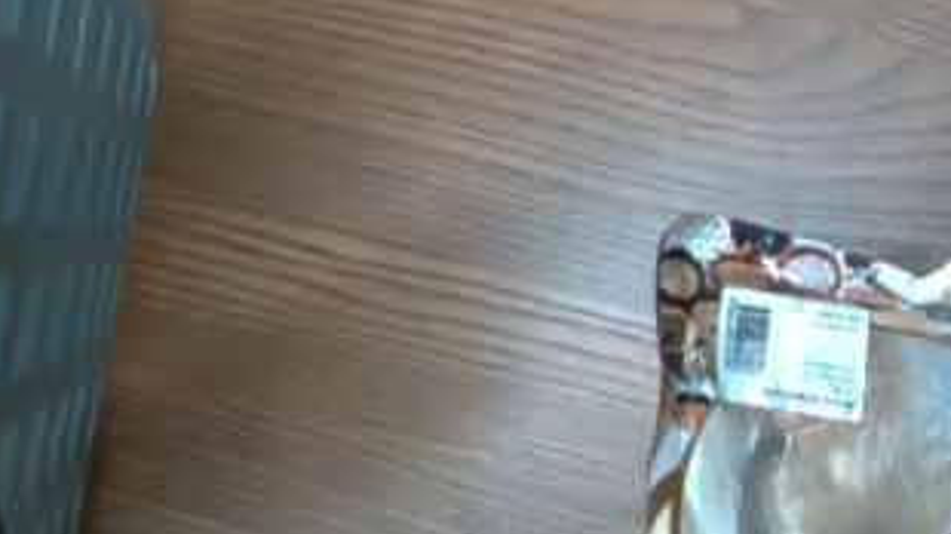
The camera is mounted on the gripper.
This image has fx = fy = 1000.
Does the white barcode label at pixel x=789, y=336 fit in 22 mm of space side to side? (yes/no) no
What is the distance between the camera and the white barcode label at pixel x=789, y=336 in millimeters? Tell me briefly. 340 mm, roughly.
